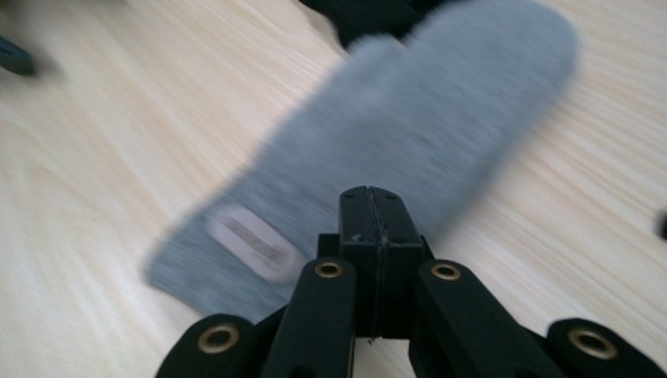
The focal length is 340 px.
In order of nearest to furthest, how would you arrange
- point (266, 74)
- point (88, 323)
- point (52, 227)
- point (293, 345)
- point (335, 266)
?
point (293, 345) → point (335, 266) → point (88, 323) → point (52, 227) → point (266, 74)

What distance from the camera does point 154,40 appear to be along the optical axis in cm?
22.3

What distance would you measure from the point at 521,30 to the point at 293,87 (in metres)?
0.133

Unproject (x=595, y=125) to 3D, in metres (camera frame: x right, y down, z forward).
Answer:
(0.141, -0.034, 0.182)

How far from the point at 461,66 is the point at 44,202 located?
231 mm

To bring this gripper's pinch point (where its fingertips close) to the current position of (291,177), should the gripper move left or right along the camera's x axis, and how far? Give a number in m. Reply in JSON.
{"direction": "left", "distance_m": 0.029}

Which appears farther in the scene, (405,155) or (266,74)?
(266,74)

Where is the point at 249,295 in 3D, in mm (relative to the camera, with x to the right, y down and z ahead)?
(-34, 43, 139)

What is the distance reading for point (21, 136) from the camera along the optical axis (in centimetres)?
19.4

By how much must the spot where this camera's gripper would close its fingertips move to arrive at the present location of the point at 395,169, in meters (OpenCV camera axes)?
(0.022, -0.016, 0.055)

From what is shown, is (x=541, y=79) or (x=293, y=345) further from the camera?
(x=541, y=79)

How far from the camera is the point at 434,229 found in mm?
158

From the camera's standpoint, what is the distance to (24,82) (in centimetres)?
21.3

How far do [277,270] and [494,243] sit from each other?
3.90 inches

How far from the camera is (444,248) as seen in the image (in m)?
0.157

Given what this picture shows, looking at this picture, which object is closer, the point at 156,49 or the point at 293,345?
the point at 293,345

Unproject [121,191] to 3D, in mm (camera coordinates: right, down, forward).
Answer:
(-108, 1, 175)

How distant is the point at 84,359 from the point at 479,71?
0.231 m

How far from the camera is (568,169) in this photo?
0.172m

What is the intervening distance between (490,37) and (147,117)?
20.0 cm

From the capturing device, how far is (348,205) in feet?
0.332

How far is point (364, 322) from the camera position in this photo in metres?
0.081

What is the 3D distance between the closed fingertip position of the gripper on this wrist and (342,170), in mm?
60

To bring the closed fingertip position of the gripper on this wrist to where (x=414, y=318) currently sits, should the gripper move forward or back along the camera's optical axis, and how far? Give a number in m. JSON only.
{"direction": "back", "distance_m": 0.035}

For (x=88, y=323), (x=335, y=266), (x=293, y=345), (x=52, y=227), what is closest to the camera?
(x=293, y=345)

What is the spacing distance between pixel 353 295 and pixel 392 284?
0.68 inches

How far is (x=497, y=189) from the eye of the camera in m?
0.168
